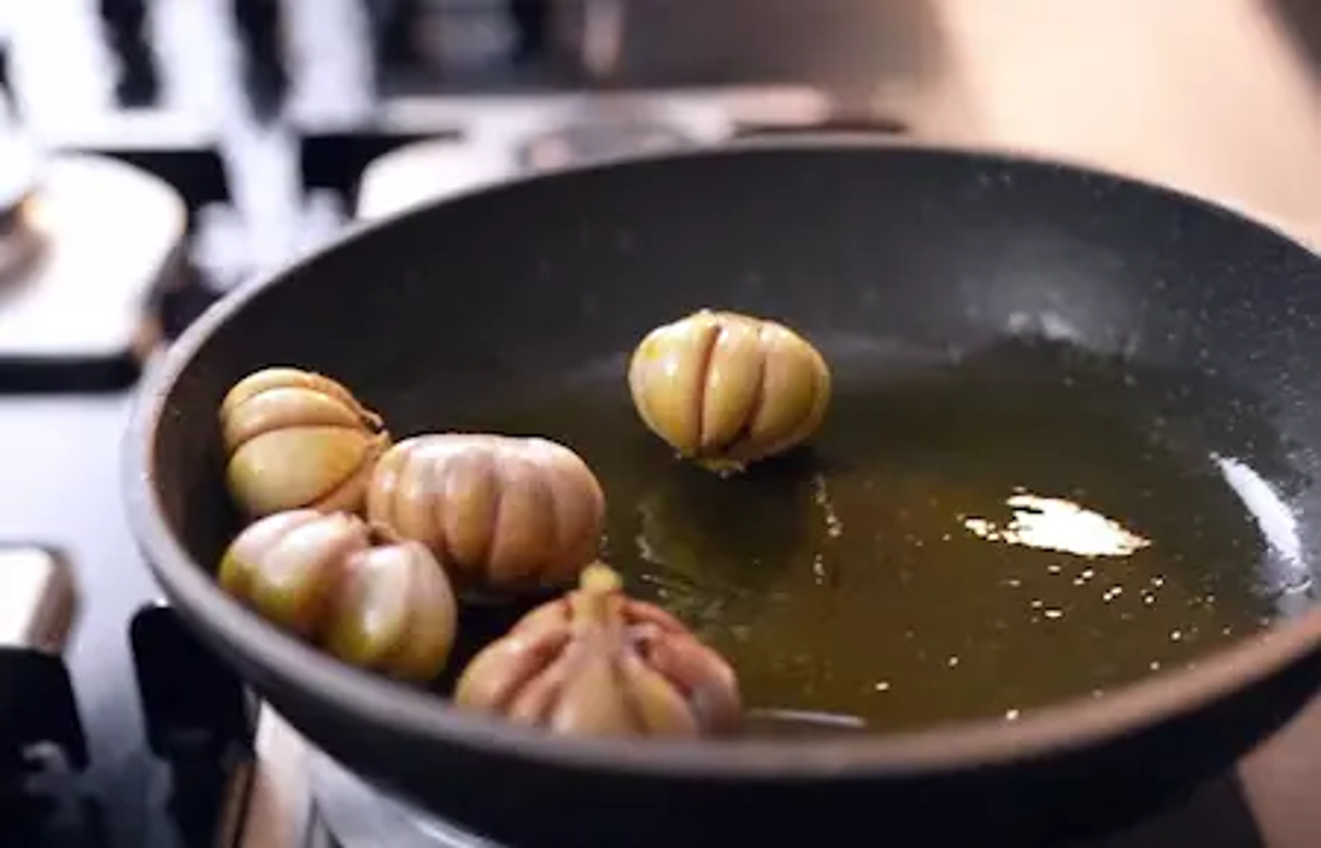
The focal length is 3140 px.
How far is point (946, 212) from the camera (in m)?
0.711
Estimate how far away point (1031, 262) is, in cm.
71.1
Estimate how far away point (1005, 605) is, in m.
0.613
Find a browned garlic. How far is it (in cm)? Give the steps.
Location: (603, 670)
Opposite edges: (474, 658), (738, 685)
Apparent span = sqrt((738 - 474)^2 + (685 - 658)^2) = 265 px
Actual span: about 4.6 cm
Distance from the camera = focal length * actual span / apparent span = 3140 * 4.6 / 265 = 54.5 cm
